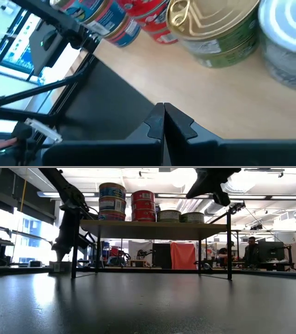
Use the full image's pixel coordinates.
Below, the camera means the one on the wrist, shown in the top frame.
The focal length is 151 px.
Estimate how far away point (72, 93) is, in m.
0.64
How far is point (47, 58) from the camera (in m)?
0.83
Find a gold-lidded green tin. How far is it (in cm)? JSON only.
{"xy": [217, 27], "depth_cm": 12.3}
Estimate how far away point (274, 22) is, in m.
0.10
